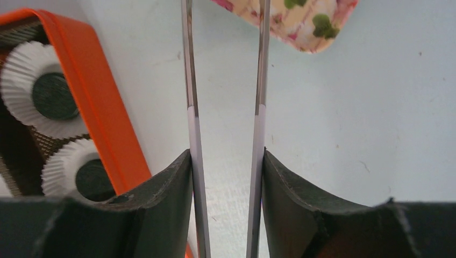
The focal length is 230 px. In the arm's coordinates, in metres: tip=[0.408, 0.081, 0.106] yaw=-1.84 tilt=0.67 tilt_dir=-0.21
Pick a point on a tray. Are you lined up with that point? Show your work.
Tray: pixel (301, 23)
Spot straight below the gripper: (232, 124)
Offset right in the image ≈ 0.064 m
Offset up in the image ≈ 0.096 m
Image right, in the arm's axes = (cos(yaw), sin(yaw)) = (cos(-1.84), sin(-1.84)) = (-0.266, -0.964)
Image up, in the arm's axes = (-sin(yaw), cos(yaw)) = (0.964, -0.266)
Move = offset right · image right + offset up · image up = 0.064 · (-0.266, -0.964) + 0.096 · (0.964, -0.266) = (0.076, -0.087) m
Target = tip + move = (0.408, 0.081) + (0.076, -0.087) = (0.484, -0.006) m
Length of the move = √(0.076² + (-0.087)²) = 0.116 m
Lined up (within 0.02 m)? 0.116 ≥ 0.02, so no
